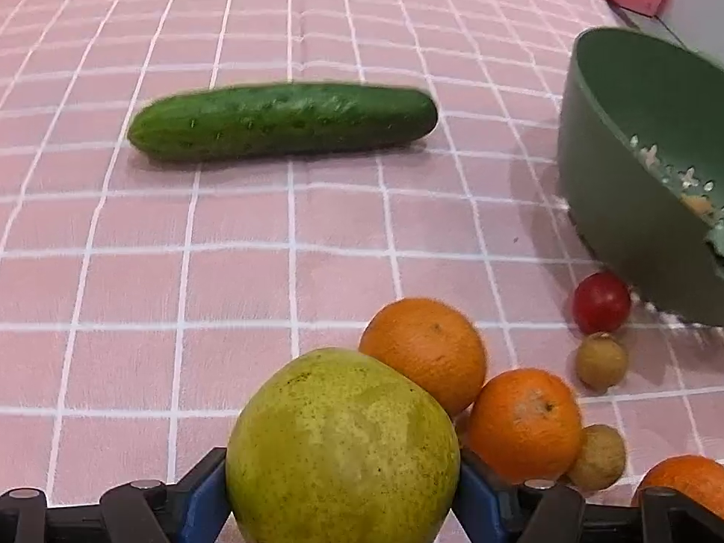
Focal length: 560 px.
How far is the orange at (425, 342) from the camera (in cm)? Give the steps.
True size ≈ 4.5 cm
Edge pixels: (380, 310), (482, 383)
Size in pixels = sqrt((482 - 380)^2 + (383 - 310)^2) = 125 px
Depth = focal length * true size / size in pixels = 560 * 4.5 / 125 = 20.2 cm
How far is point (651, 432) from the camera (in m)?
0.228
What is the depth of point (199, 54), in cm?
33.0
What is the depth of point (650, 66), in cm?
29.6
